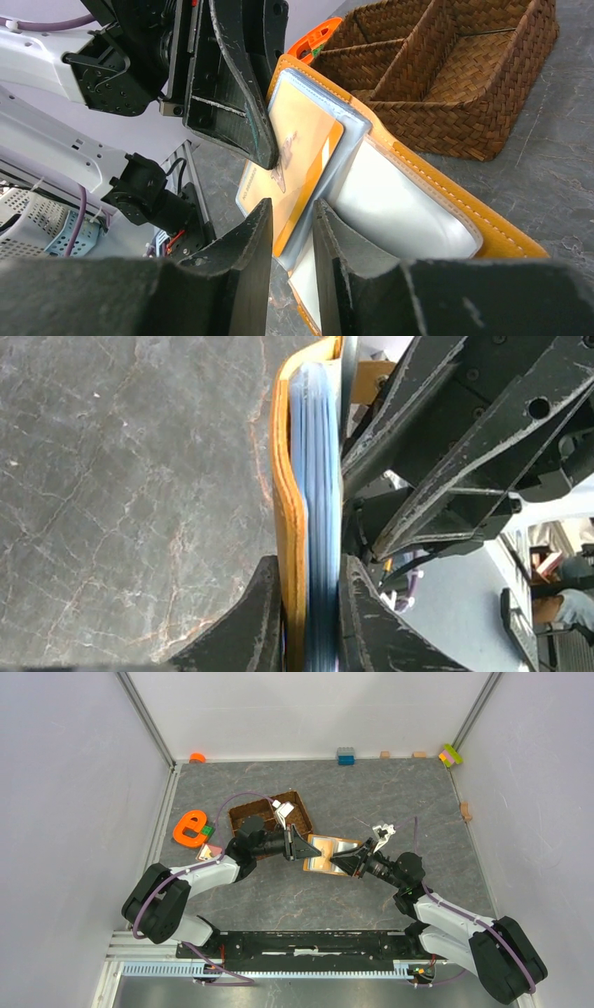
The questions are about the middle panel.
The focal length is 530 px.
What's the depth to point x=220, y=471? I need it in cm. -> Depth: 39.5cm.
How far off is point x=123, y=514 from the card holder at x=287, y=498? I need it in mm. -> Approximately 221mm.
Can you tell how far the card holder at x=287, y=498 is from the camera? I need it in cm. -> The card holder at x=287, y=498 sits about 12.0cm away.
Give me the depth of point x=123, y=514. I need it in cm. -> Roughly 31.7cm from the viewpoint.
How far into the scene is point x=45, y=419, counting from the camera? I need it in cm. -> Point x=45, y=419 sits about 29.2cm away.
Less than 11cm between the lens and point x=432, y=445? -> No
